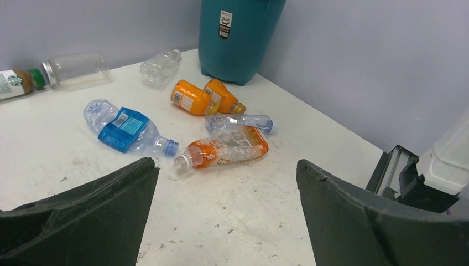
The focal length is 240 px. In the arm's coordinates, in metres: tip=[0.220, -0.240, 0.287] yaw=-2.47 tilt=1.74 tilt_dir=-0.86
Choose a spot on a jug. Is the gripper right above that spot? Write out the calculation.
Jug: pixel (227, 147)
Going straight down, the gripper lands: below the picture
Error right in the picture ≈ 0.042 m
Error up in the picture ≈ 0.244 m
Picture right, in the arm's axes = (cos(yaw), sin(yaw)) = (cos(-2.47), sin(-2.47)) = (-0.783, -0.622)
Picture up, in the arm's axes = (-sin(yaw), cos(yaw)) = (0.622, -0.783)
Move = error right · picture right + error up · picture up = 0.042 · (-0.783, -0.622) + 0.244 · (0.622, -0.783) = (0.119, -0.217) m
Target = tip + move = (0.220, -0.240) + (0.119, -0.217) = (0.339, -0.457) m
Length of the move = √(0.119² + (-0.217)²) = 0.247 m
Lined up (within 0.02 m)? 0.247 ≥ 0.02, so no
